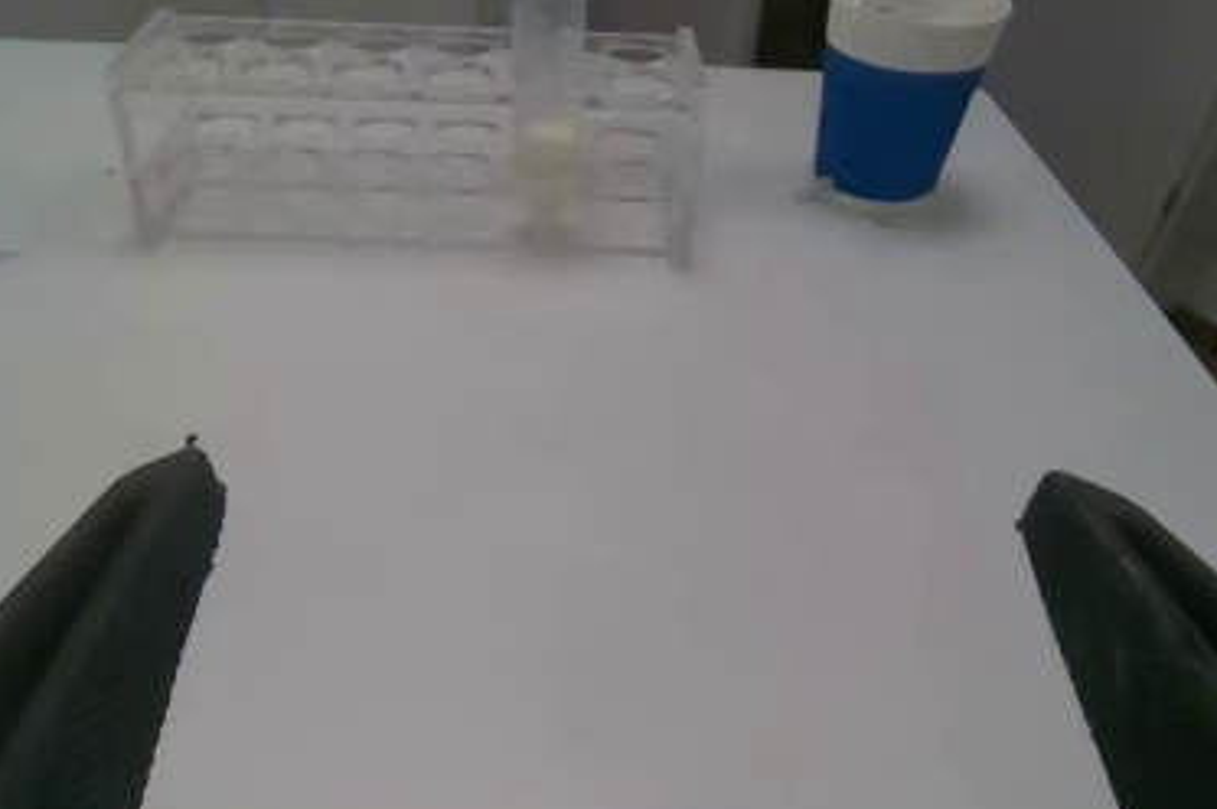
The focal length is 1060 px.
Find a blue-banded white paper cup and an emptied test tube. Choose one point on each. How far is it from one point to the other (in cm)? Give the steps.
Blue-banded white paper cup: pixel (908, 53), depth: about 44.2 cm
Emptied test tube: pixel (536, 122), depth: about 43.6 cm
Gap across the image: about 15.9 cm
Depth gap = 44.2 - 43.6 = 0.6 cm
Straight-line distance = sqrt(gap across the image^2 + depth gap^2) = sqrt(15.9^2 + 0.6^2) = 15.9 cm
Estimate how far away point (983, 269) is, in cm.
46.1
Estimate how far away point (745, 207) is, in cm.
49.8
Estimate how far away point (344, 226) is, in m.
0.467
